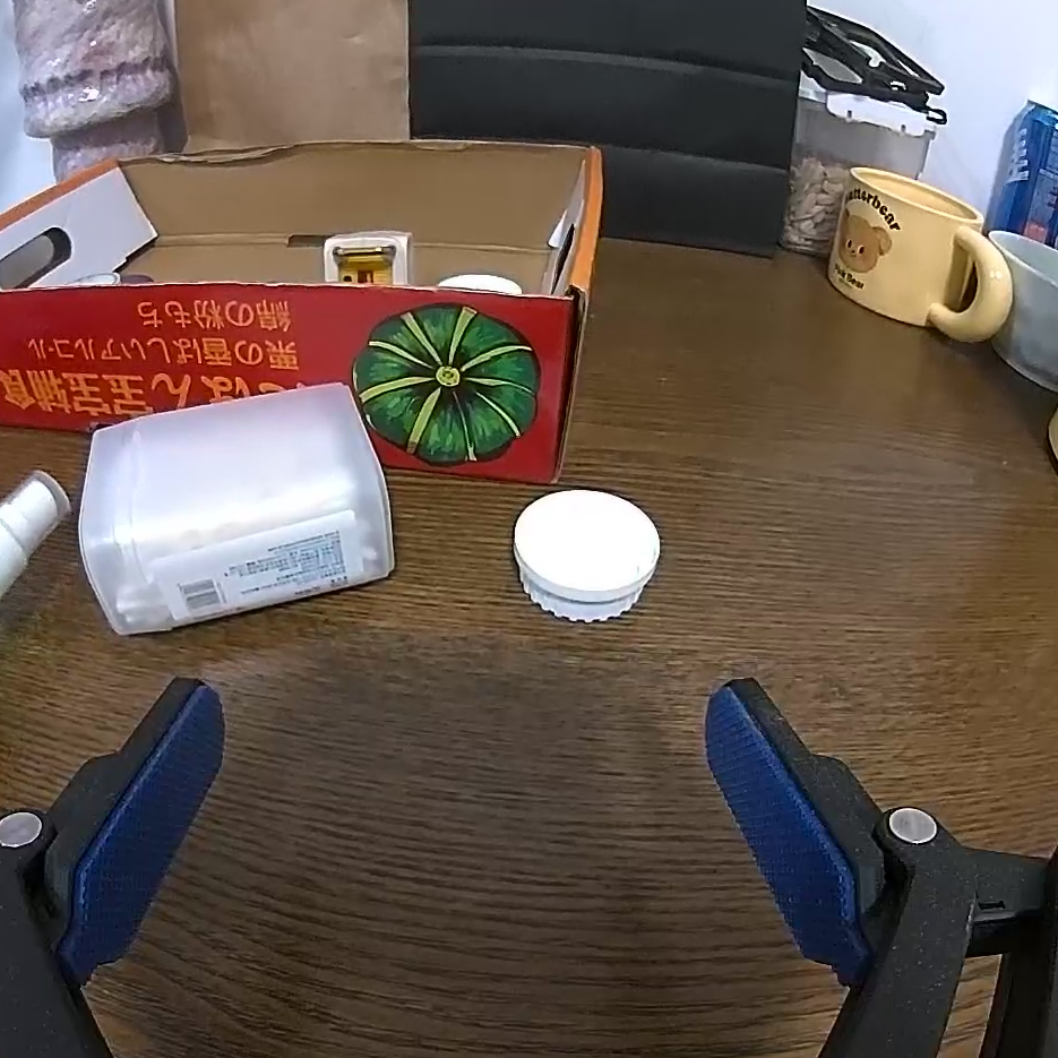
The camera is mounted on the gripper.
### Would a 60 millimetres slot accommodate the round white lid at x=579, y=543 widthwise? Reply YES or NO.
YES.

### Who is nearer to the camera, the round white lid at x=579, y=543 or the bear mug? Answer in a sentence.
The round white lid is closer.

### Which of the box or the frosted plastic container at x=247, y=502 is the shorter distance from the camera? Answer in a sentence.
That would be the frosted plastic container.

